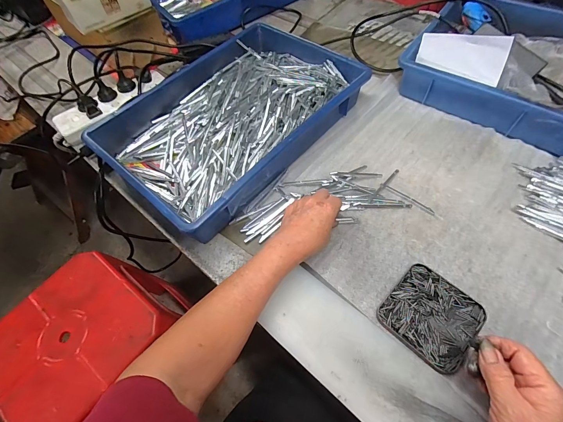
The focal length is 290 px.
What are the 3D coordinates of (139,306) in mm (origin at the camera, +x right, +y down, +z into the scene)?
(-270, 182, 558)

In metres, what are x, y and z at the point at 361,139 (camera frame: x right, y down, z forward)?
(0.143, -0.129, 0.526)

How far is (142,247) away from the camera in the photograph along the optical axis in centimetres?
112.9

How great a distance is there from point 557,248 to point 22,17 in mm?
1261

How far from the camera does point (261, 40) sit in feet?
2.05

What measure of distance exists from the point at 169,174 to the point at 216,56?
0.27 meters

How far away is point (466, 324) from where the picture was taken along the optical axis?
1.178 feet

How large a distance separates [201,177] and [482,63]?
0.49 meters

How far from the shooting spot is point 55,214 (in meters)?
1.16

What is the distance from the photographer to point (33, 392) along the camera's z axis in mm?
496

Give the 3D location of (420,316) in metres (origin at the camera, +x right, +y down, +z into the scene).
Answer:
(0.172, 0.131, 0.361)

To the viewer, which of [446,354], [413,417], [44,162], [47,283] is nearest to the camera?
[413,417]

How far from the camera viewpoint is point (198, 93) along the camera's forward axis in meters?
0.57

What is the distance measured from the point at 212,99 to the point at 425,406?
0.56 m

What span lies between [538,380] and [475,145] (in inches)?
14.63

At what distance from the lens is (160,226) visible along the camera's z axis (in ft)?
1.51

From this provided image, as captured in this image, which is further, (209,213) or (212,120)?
(212,120)

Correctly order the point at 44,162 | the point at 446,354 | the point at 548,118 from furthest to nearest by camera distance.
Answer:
the point at 44,162 > the point at 548,118 > the point at 446,354

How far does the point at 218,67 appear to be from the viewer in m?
0.59

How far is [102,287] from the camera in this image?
58.7cm

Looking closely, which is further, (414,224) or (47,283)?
(47,283)

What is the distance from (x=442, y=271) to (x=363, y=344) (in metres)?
0.15

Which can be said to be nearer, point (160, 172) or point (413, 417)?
point (413, 417)
